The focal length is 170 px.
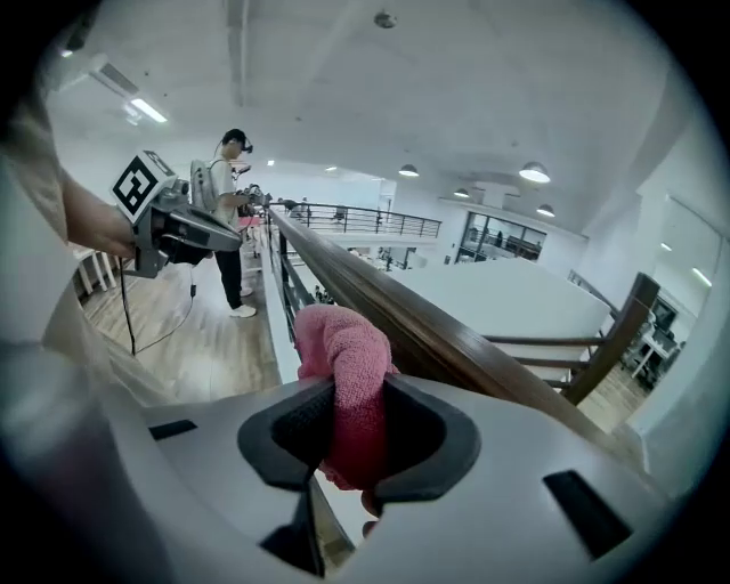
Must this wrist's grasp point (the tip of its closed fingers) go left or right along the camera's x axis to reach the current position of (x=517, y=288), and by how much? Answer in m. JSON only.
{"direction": "right", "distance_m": 1.291}

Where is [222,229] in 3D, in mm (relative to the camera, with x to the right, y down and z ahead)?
(-206, -87, 207)

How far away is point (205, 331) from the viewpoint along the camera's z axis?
1335mm

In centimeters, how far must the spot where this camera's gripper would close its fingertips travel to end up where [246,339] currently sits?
168.6

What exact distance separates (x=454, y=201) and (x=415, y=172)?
3803mm

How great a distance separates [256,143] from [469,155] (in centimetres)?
605.3

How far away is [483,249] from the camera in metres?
6.714

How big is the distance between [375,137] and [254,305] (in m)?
5.237

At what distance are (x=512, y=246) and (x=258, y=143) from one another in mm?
9199

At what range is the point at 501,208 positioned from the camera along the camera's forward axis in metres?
4.349

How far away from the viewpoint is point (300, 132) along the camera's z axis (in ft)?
11.027

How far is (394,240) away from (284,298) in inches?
247.84

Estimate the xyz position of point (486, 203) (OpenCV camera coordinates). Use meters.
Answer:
(4.109, -2.829, 4.677)

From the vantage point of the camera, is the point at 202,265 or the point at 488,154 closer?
the point at 202,265

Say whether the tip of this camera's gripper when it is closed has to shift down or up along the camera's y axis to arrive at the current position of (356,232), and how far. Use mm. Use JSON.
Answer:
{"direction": "up", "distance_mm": 2232}

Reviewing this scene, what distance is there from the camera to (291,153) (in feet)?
12.256

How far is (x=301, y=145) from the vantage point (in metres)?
3.669

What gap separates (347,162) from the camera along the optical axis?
4.527 m

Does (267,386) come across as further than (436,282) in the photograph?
No

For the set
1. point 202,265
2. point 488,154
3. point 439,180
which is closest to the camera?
point 202,265

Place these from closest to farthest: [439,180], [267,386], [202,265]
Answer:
1. [267,386]
2. [202,265]
3. [439,180]

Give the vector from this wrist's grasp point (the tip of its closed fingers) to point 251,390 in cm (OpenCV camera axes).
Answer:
(-75.8, 65.0, 86.1)

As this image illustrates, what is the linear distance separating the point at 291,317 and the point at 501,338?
1728mm

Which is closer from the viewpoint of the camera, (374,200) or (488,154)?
(488,154)

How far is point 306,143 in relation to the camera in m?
3.664

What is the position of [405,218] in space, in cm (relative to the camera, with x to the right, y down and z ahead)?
(181.9, -299.0, 693.2)

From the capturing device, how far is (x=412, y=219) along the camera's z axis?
7.095m
